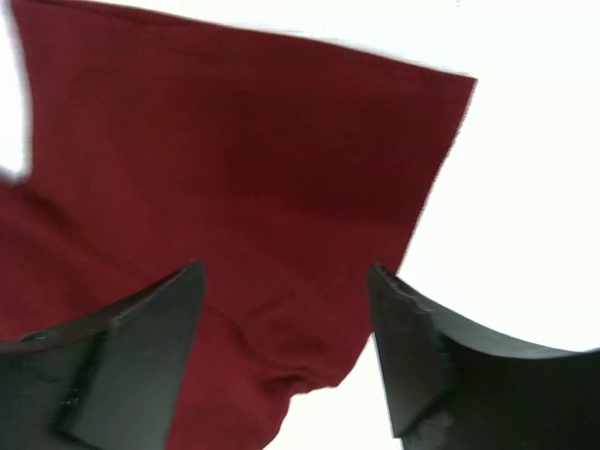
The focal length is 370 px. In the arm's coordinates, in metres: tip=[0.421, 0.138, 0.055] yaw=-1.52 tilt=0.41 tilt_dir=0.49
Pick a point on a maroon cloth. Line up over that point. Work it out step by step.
Maroon cloth: at (274, 158)
Where the gripper would land: (301, 228)
Gap right in the picture ≈ -0.012 m
Gap up in the picture ≈ 0.036 m
Picture right, in the arm's axes = (cos(yaw), sin(yaw)) = (cos(-1.52), sin(-1.52)) = (0.051, -0.999)
Picture up, in the arm's axes = (-sin(yaw), cos(yaw)) = (0.999, 0.051)
Move = gap right × picture right + gap up × picture up = -0.012 × (0.051, -0.999) + 0.036 × (0.999, 0.051) = (0.035, 0.014) m
Target = tip + move = (0.421, 0.138) + (0.035, 0.014) = (0.456, 0.152) m
Distance to move = √(0.035² + 0.014²) = 0.038 m
Already lined up (within 0.02 m)? 0.038 ≥ 0.02, so no
